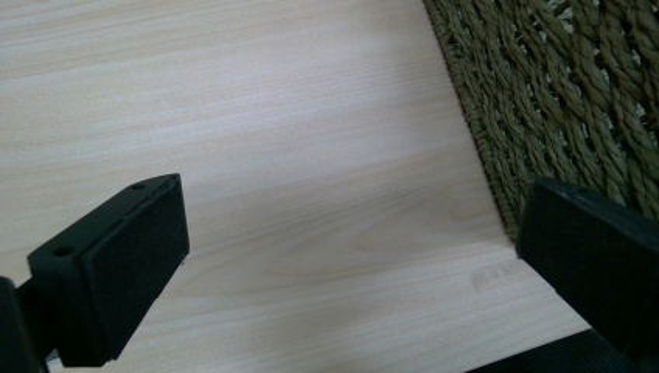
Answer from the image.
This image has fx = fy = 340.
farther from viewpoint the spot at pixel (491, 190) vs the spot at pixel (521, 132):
the spot at pixel (491, 190)
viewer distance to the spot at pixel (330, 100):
17.5 centimeters
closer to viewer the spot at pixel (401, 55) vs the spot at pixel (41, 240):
the spot at pixel (41, 240)
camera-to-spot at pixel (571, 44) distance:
11.5 centimeters
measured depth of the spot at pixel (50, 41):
16.6 centimeters
